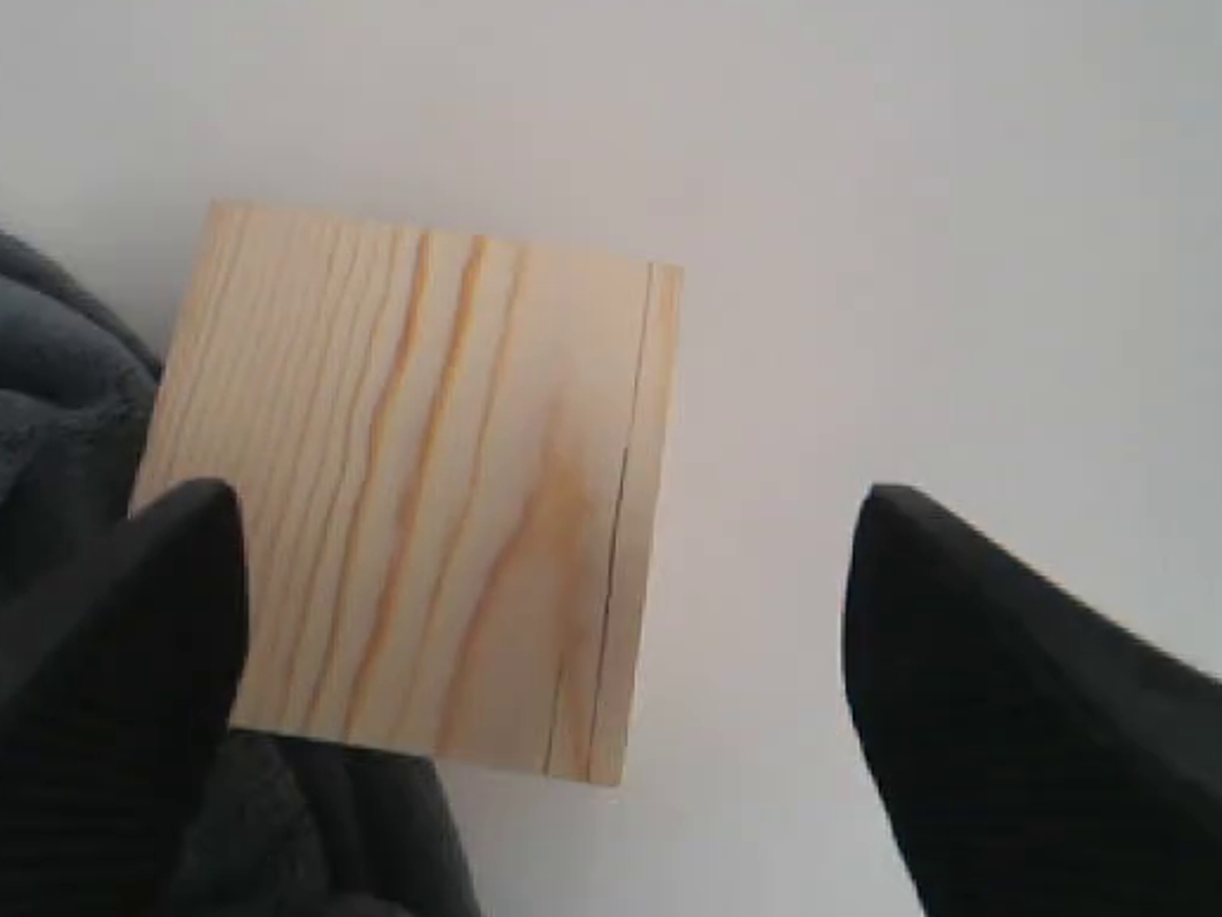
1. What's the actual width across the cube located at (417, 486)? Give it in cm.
The physical width of the cube located at (417, 486) comes out to 7.3 centimetres.
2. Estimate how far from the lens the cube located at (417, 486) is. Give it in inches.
In this image, the depth of the cube located at (417, 486) is roughly 6.5 inches.
